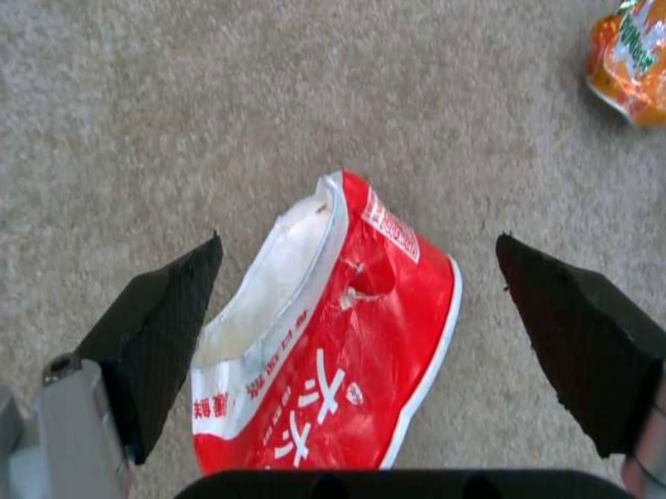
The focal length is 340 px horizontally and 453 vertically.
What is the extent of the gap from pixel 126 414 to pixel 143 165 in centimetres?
15.0

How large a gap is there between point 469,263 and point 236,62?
178 mm

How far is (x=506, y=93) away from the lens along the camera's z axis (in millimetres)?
245

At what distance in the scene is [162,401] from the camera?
8.4 cm

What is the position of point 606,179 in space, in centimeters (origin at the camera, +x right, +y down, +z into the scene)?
(20.3, -3.9, 24.6)

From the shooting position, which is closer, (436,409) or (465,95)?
(436,409)

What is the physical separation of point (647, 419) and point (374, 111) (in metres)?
0.185

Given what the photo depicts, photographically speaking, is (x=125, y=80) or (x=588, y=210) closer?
(x=125, y=80)

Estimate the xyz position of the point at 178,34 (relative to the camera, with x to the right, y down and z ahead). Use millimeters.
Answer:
(-97, -103, 211)

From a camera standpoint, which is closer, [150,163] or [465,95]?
[150,163]

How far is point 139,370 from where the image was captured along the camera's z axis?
0.248 feet

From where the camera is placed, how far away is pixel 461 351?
0.671ft

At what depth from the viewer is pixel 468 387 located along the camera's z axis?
0.201 meters

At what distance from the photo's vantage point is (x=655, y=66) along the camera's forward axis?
0.231 meters

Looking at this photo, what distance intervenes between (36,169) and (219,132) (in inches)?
3.85

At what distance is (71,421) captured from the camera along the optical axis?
0.197 ft

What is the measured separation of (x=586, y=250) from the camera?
9.15 inches
